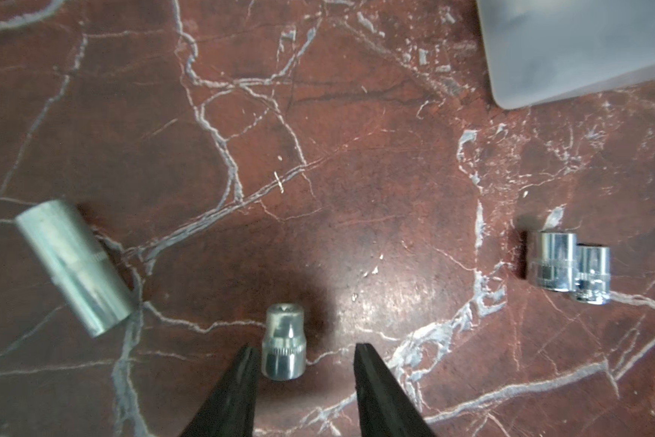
The larger socket at (73,266) is located 0.089 metres from the end effector's fingertips.
From the current fingertip position, the small chrome socket at (283,342) is reached by moving 0.009 metres left, 0.000 metres up and 0.004 metres forward.
